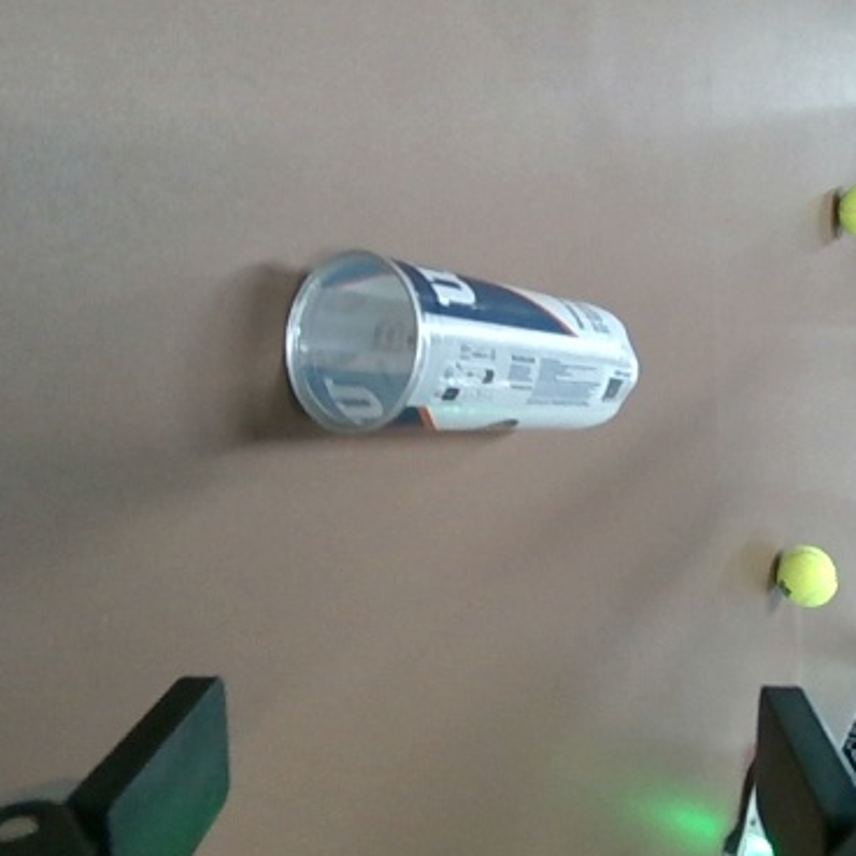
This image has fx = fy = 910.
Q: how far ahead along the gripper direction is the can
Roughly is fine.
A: approximately 0.23 meters
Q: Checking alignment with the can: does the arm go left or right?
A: left
